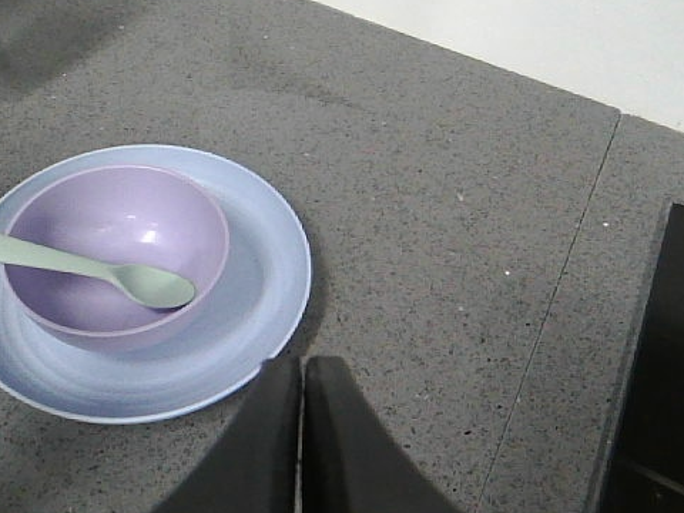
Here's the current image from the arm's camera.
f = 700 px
1. what depth is the plate seen at (265, 271) at
47.5 centimetres
2. what depth is the bowl seen at (114, 234) at
46.7 centimetres
3. what depth is point (351, 19) at
70.5 centimetres
4. what depth is point (472, 508) at
39.7 centimetres
5. what depth is point (184, 252) at
46.3 centimetres
6. what depth is point (526, 220) at
54.9 centimetres
7. How much distance lies between the bowl seen at (114, 234) and the plate seen at (265, 271), point to point?
10.4 centimetres
8. Which is farther out, point (562, 403) or point (512, 151)?
point (512, 151)
